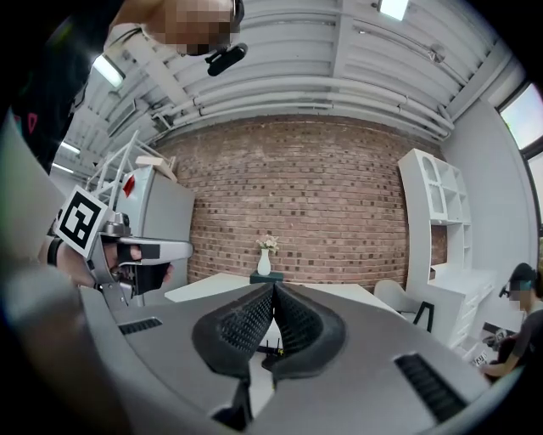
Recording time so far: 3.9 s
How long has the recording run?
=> The recording has run for 3.9 s.
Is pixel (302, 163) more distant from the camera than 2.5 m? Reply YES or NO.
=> NO
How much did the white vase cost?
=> The photo doesn't show what the vase cost, so I can't tell.
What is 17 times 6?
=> 17 times 6 is 102.
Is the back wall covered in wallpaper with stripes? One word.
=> No
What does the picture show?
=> A wide-angle view past dark gripper fingers shows a room with a brick wall, a white vase of flowers, a white shelving unit, a chair and people at the edges.
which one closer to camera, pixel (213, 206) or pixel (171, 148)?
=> pixel (213, 206)
